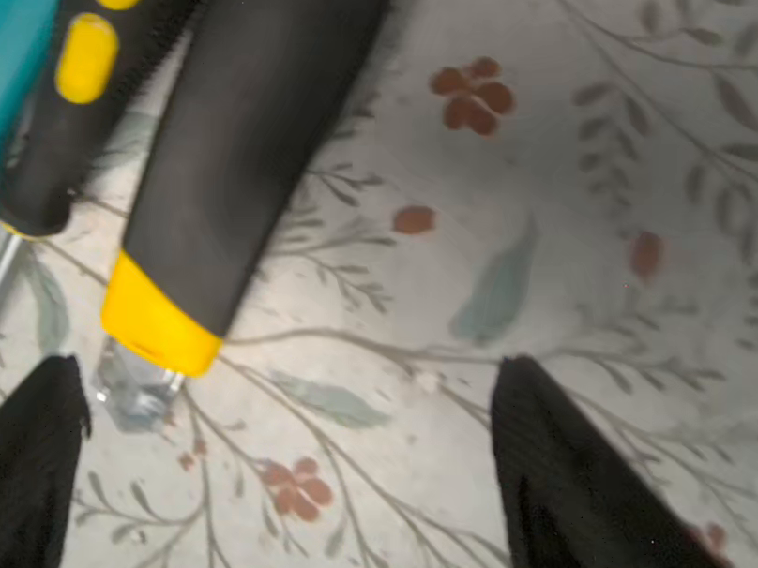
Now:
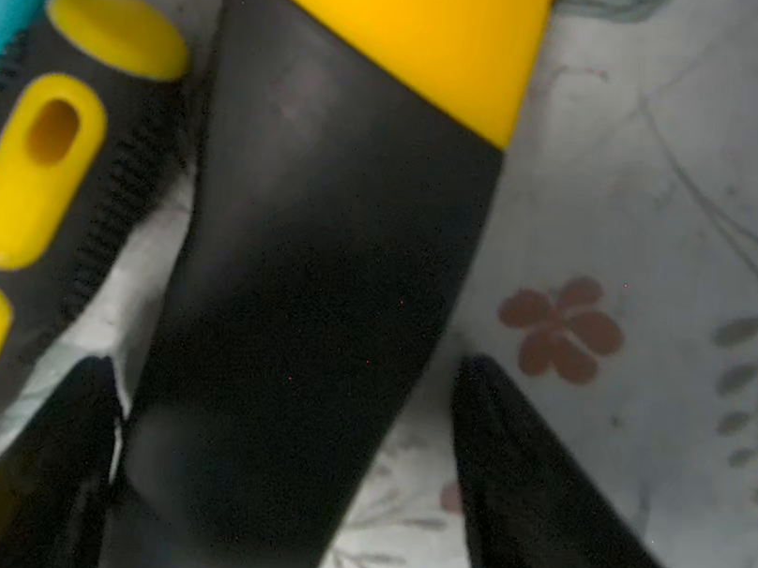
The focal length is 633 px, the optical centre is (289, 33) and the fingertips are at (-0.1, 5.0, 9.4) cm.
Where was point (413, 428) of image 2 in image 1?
[371, 167]
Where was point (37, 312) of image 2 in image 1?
[133, 45]
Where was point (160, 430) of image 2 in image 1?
[182, 119]
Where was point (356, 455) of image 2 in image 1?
[310, 137]
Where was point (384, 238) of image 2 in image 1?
out of view
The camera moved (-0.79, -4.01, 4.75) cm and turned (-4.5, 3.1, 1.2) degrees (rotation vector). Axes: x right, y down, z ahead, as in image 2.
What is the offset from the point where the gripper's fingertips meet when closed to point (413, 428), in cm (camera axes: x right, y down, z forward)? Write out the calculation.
Match in image 1: (371, 167)
Lens distortion: small
Corrected for the turn = (371, 167) rotated by (4.5, -3.1, -1.2) degrees = (338, 114)
Shift in y = 114 − 428 = -314 px
Pixels from centre = 114 − 33 = 81 px
Depth = (focal length × move down − pixels from centre × move ahead) / shift = (633 × (-4.01) − 81 × 4.75) / (-314) = (-2538.33 − 384.75) / (-314) = -2923.08 / (-314) = 9.3 cm
Right of the camera ≈ 1.8 cm
Down from the camera ≈ 5.5 cm
From the fingertips = (right, down, depth) − fingertips = (1.8, 5.5, 9.3) − (-0.1, 5.0, 9.4) = (1.9, 0.5, -0.1) cm
If I closed now, would that point be between the fingertips? yes
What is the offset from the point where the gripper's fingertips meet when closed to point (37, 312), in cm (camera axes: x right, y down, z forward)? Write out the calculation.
Match in image 1: (133, 45)
Lens distortion: small
Corrected for the turn = (133, 45) rotated by (4.5, -3.1, -1.2) degrees = (96, -1)
Shift in y = -1 − 312 = -313 px
Pixels from centre = -1 − 33 = -34 px
Depth = (focal length × move down − pixels from centre × move ahead) / shift = (633 × (-4.01) − (-34) × 4.75) / (-313) = (-2538.33 − (-161.5)) / (-313) = -2376.83 / (-313) = 7.6 cm
Right of the camera ≈ -3.0 cm
Down from the camera ≈ 3.1 cm
From the fingertips = (right, down, depth) − fingertips = (-3.0, 3.1, 7.6) − (-0.1, 5.0, 9.4) = (-2.9, -1.9, -1.8) cm
If I closed now, would that point be between the fingertips? no
